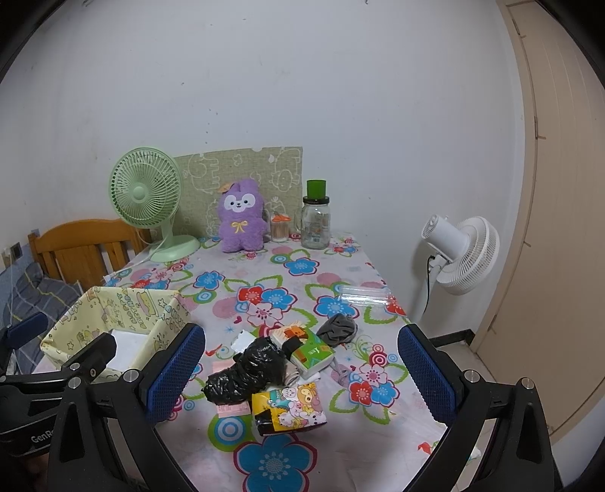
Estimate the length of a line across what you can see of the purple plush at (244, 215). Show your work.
True size ≈ 12.7 cm
Endpoints: (218, 217), (262, 214)
Size in the image = sqrt((262 - 218)^2 + (217 - 214)^2) = 44 px
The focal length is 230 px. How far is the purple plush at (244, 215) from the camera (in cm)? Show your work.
Depth = focal length * true size / size in the image = 230 * 12.7 / 44 = 66.4 cm
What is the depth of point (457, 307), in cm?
101.7
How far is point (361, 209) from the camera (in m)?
0.752
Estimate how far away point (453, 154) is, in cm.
67.0
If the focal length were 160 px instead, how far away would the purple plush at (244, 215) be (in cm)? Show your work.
Depth = focal length * true size / size in the image = 160 * 12.7 / 44 = 46.2 cm
